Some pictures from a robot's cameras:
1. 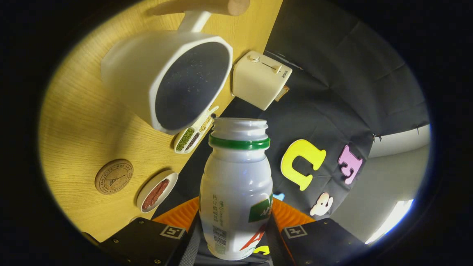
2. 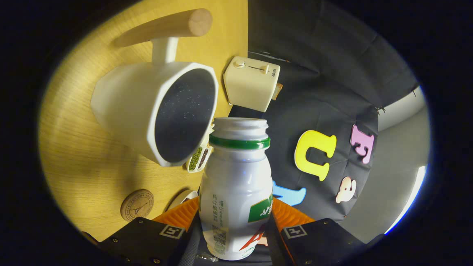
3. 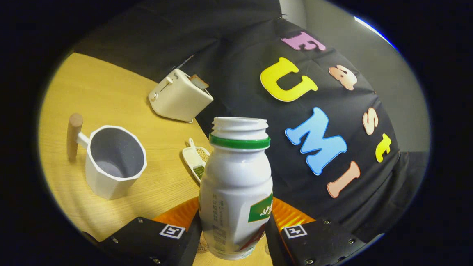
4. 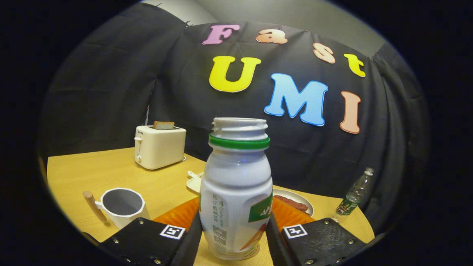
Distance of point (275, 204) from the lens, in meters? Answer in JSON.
{"value_m": 0.110}
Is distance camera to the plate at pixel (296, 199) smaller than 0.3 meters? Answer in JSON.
{"value": false}
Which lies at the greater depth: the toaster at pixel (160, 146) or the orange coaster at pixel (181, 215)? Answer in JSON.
{"value": "toaster"}
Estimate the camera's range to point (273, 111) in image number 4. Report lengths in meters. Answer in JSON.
{"value_m": 0.680}
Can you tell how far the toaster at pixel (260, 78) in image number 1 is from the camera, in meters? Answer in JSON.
{"value_m": 0.378}
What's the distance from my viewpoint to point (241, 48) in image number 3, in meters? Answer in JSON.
{"value_m": 0.794}
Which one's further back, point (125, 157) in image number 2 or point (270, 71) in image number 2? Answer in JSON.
{"value": "point (270, 71) in image number 2"}
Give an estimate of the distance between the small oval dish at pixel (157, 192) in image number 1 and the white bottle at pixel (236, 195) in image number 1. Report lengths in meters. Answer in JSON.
{"value_m": 0.365}
